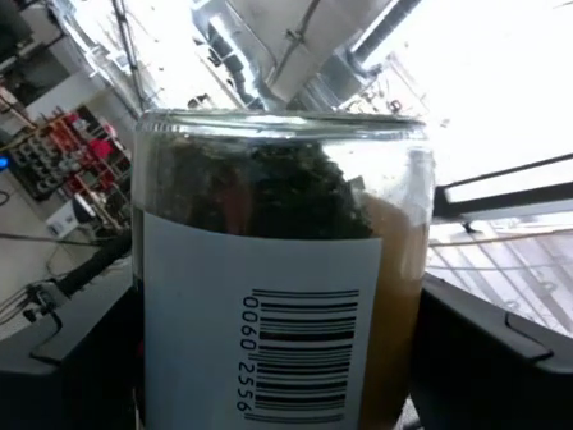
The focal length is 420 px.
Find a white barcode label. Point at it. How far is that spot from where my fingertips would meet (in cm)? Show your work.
Where the fingertips would meet: at (267, 276), depth ≈ 11.0 cm
White barcode label: at (260, 302), depth ≈ 6.8 cm
Forward = object depth − fingertip depth = 6.8 − 11.0 = -4.2 cm
Right of the fingertips ≈ -0.5 cm
Down from the fingertips ≈ -0.3 cm
Total distance = √(forward² + right² + down²) = √((-4.2)² + (-0.5)² + (-0.3)²) = 4.2 cm
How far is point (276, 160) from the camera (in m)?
0.065
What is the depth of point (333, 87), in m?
3.047
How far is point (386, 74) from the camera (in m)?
2.901
